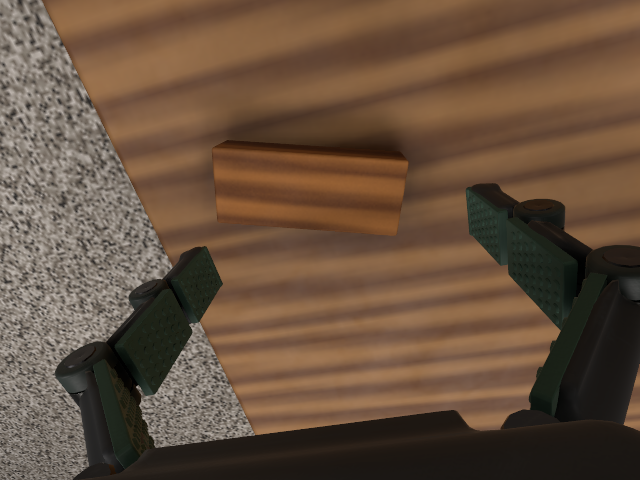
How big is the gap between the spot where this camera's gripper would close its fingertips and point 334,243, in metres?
0.092

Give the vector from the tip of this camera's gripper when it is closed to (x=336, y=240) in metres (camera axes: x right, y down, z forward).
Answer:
(0.006, -0.001, 0.091)

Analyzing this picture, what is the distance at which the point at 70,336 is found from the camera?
1.458 m

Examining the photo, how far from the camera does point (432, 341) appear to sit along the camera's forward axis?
11.67 inches

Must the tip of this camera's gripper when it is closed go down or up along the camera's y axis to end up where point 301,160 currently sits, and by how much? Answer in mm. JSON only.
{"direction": "up", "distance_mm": 49}

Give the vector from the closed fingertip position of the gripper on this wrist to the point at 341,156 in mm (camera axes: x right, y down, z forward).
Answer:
(6, -51, 35)

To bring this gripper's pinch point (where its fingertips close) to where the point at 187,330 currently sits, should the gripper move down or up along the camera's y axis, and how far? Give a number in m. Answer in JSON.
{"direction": "down", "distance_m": 0.038}

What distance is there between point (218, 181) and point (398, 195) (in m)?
0.113

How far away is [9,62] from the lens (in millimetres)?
1010

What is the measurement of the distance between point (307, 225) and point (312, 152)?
0.153 feet

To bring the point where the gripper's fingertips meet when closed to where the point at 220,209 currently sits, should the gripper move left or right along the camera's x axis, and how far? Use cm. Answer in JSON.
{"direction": "left", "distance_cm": 7.2}

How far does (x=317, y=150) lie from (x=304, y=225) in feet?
0.159

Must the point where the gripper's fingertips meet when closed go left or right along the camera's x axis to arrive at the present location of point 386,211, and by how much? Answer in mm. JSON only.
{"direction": "right", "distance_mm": 35}

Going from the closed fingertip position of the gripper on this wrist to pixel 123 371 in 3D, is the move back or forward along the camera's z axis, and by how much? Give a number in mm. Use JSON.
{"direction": "back", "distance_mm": 53}

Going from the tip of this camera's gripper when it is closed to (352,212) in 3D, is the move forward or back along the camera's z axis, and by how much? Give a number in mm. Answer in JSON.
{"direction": "forward", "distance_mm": 49}

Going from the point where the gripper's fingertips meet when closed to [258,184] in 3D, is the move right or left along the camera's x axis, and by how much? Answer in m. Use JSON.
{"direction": "left", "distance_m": 0.046}

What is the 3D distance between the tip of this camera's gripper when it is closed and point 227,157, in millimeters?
91

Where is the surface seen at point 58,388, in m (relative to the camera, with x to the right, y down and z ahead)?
(-1.223, 0.695, 1.602)

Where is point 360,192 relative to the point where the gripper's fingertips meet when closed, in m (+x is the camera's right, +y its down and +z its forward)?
(0.018, -0.031, 0.043)

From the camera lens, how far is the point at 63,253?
128.2 centimetres
